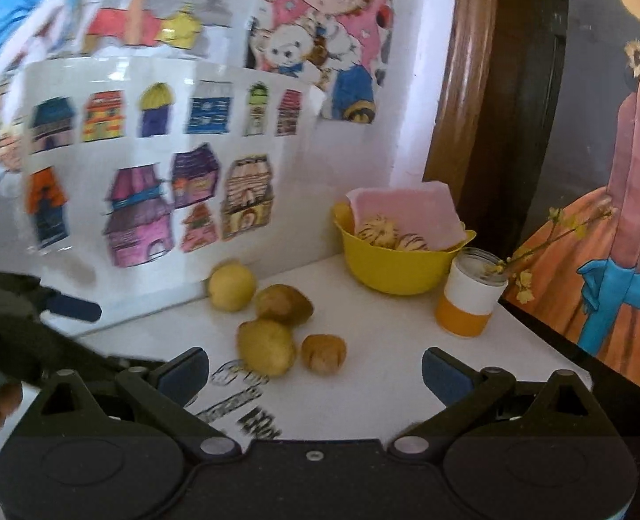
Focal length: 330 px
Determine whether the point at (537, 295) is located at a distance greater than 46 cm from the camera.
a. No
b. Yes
b
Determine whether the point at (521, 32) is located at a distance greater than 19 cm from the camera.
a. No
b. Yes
b
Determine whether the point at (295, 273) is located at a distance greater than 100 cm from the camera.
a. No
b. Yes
a
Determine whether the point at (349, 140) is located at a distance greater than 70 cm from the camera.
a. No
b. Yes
a
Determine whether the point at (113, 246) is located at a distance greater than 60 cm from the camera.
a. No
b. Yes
a
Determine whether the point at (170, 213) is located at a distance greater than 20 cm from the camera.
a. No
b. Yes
b
